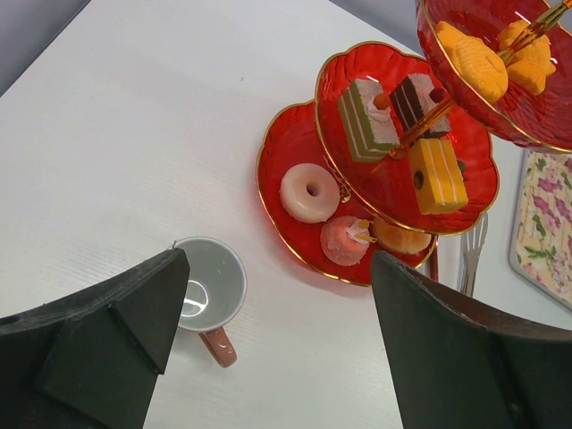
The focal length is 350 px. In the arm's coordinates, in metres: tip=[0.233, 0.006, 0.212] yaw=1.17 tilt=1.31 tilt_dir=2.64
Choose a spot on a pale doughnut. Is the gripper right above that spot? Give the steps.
Pale doughnut: at (308, 188)
Spot straight below the gripper: (218, 306)
Offset right in the picture: about 0.094 m
Offset up in the picture: about 0.141 m
Picture right, in the arm's axes = (cos(yaw), sin(yaw)) = (cos(1.17), sin(1.17)) = (0.390, 0.921)
Picture up, in the arm's axes = (-sin(yaw), cos(yaw)) = (-0.921, 0.390)
Move = offset right * picture right + offset up * picture up = 0.094 * (0.390, 0.921) + 0.141 * (-0.921, 0.390) = (-0.093, 0.142) m
Target = tip + move = (0.233, 0.006) + (-0.093, 0.142) = (0.140, 0.148) m
Length of the move = sqrt((-0.093)^2 + 0.142^2) = 0.170 m
Lined up (within 0.02 m)? 0.170 >= 0.02, so no
